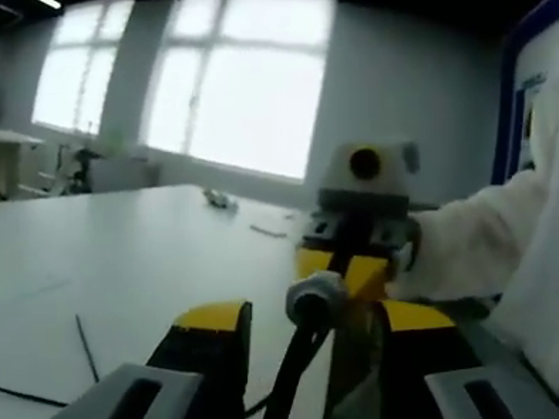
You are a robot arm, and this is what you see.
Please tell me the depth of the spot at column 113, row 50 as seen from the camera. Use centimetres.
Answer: 261.2cm.
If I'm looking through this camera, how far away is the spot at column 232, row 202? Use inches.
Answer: 70.1in.
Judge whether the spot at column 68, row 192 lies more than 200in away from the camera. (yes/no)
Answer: No.
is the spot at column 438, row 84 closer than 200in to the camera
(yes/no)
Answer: Yes.
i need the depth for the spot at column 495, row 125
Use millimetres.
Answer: 1971mm.
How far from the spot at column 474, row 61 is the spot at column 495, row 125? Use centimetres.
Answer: 58.5cm.
